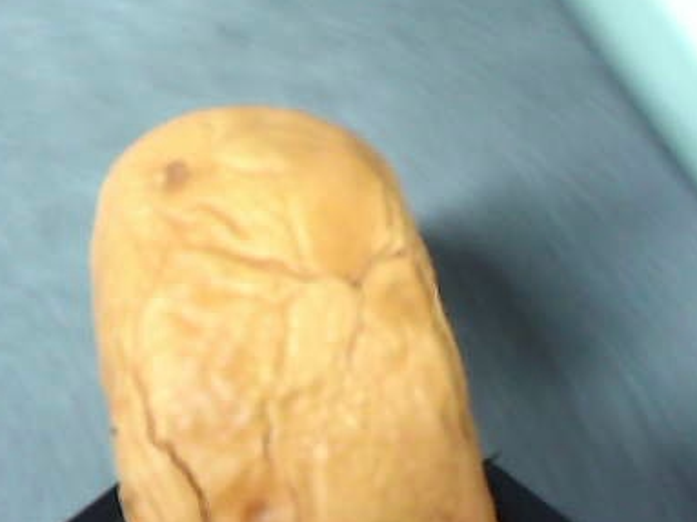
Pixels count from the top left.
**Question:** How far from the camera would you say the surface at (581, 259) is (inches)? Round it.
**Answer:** Around 8 inches

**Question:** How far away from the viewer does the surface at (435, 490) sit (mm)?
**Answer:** Around 98 millimeters

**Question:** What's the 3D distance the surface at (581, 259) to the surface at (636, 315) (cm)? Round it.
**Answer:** Around 2 centimeters

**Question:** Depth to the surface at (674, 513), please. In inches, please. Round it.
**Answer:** Around 7 inches

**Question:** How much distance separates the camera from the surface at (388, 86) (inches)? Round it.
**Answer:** Around 8 inches

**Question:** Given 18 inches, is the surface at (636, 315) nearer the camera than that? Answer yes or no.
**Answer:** Yes

